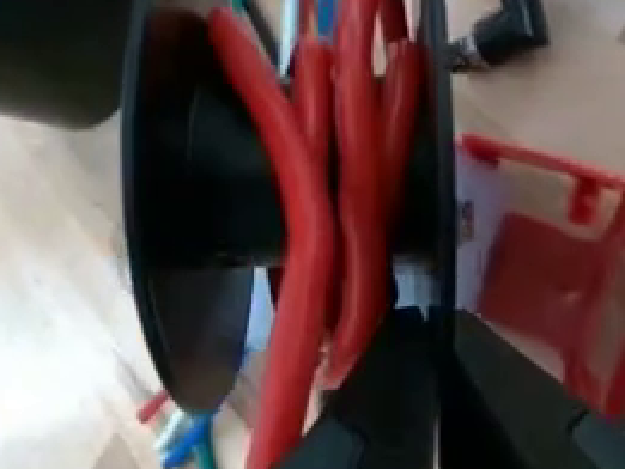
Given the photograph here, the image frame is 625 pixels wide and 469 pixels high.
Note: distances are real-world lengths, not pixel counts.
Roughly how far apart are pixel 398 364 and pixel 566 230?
11.7 cm

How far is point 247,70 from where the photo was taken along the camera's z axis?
11.5cm

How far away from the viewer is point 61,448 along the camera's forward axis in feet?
1.10

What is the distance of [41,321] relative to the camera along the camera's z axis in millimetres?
354

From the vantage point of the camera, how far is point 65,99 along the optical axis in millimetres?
316

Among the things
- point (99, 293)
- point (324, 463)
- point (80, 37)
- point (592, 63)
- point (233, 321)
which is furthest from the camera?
point (99, 293)

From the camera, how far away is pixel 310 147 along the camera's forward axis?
0.11 metres

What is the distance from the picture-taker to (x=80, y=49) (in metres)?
0.30

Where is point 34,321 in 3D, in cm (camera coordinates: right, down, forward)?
(-12.3, 3.9, 35.6)

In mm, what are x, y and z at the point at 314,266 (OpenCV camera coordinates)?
(1, 4, 105)

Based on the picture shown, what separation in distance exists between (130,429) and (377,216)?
228 millimetres

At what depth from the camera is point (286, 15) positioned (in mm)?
257

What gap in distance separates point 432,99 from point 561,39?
0.12m

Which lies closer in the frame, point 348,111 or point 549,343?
point 348,111

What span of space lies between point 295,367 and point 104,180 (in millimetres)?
251

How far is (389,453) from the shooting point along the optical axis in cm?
6.4

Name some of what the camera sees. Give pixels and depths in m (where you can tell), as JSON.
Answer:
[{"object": "red plastic holder", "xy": [583, 295], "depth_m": 0.181}, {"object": "red wire", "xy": [346, 63]}, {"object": "black spool", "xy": [187, 137], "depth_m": 0.116}]

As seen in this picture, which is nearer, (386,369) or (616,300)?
(386,369)
